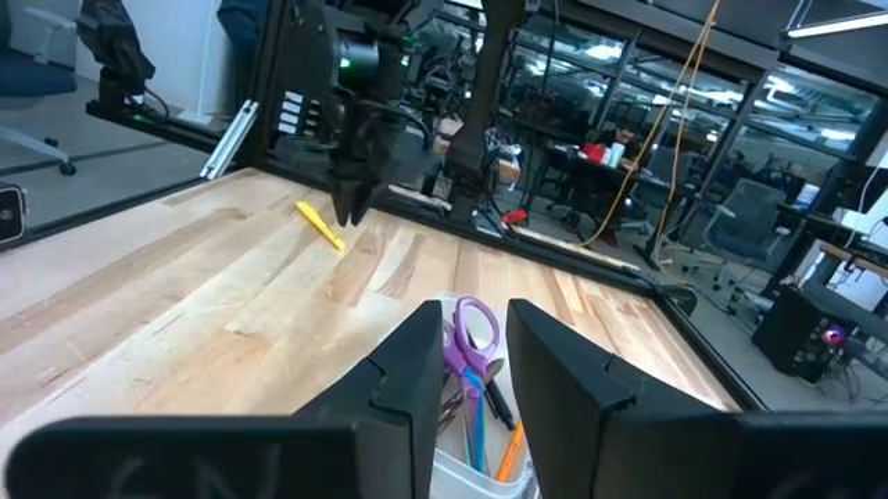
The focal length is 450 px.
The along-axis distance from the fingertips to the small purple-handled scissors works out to 214 millimetres.
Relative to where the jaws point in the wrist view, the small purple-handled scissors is 157 millimetres down.
